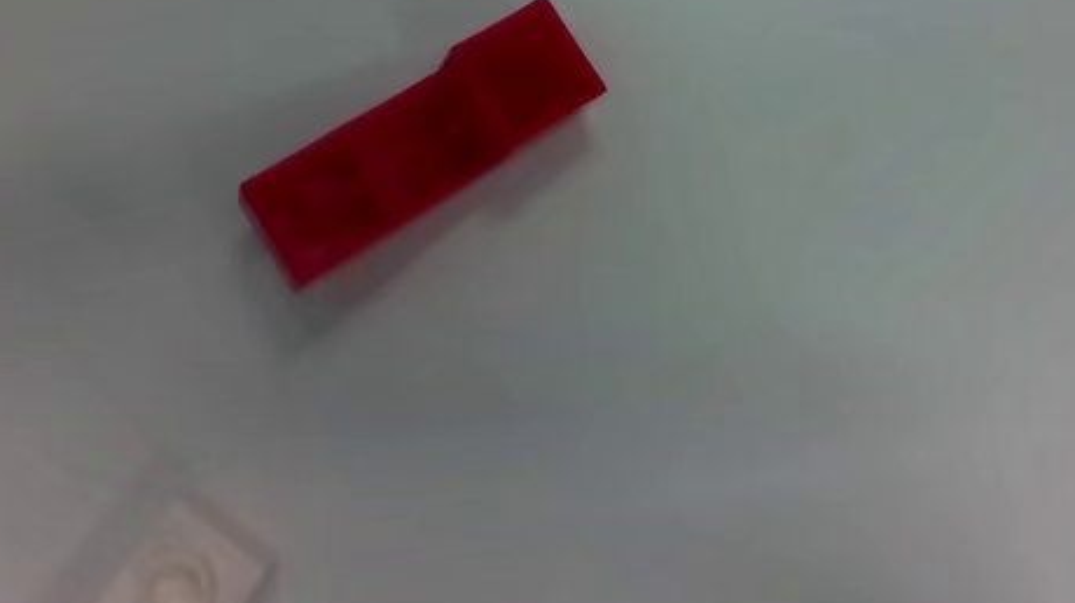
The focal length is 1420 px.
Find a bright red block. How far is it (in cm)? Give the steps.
Position in the image: (517, 78)
Edges: (267, 240), (574, 43)
Size in pixels = √((574 - 267)² + (240 - 43)²) = 365 px
Real size ≈ 4.8 cm
Depth = focal length · real size / size in pixels = 1420 · 4.8 / 365 = 18.7 cm
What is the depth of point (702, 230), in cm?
19.7
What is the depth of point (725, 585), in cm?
19.3
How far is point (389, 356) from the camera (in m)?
0.197
